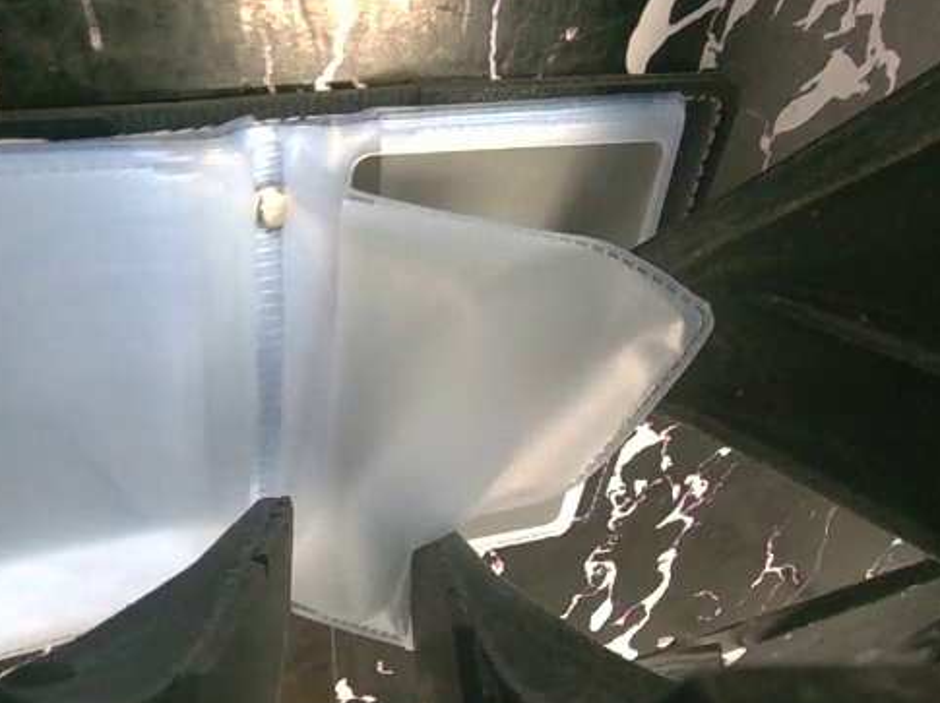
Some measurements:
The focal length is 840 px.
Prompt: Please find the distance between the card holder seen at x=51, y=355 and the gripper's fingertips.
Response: 0.06 meters away.

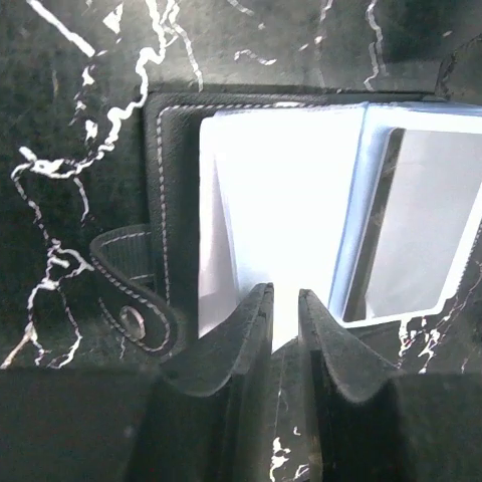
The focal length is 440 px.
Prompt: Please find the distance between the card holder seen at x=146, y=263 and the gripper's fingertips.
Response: 0.05 meters away.

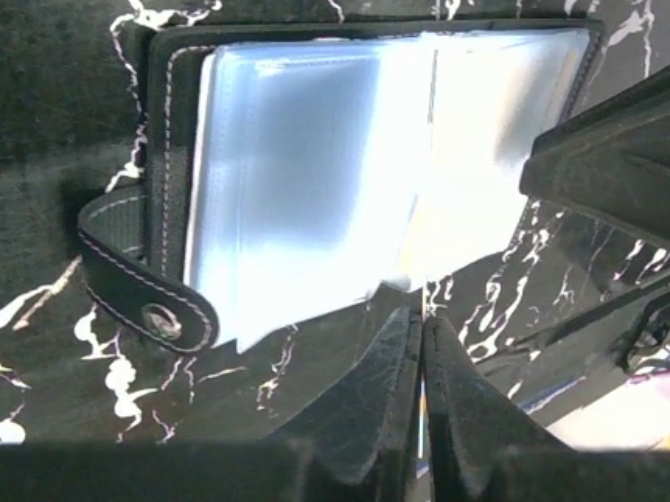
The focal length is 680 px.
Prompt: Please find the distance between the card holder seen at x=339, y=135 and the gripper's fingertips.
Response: 0.07 meters away.

